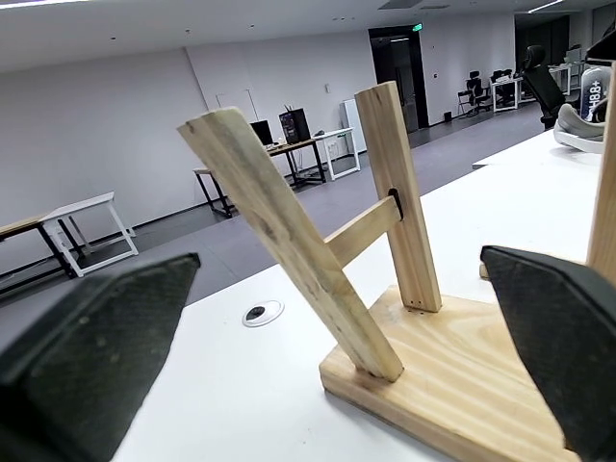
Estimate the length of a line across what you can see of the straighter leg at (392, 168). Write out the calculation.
Real size ≈ 19.9 cm
Endpoints: (374, 87), (425, 311)
Size in pixels = sqrt((425 - 374)^2 + (311 - 87)^2) = 230 px
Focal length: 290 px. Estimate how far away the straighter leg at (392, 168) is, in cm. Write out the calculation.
Distance from the camera = focal length * real size / size in pixels = 290 * 19.9 / 230 = 25.1 cm
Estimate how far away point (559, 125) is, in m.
0.73
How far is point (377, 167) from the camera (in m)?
0.24
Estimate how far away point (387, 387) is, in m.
0.21
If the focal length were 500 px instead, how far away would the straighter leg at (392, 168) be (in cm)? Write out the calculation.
Distance from the camera = focal length * real size / size in pixels = 500 * 19.9 / 230 = 43.3 cm
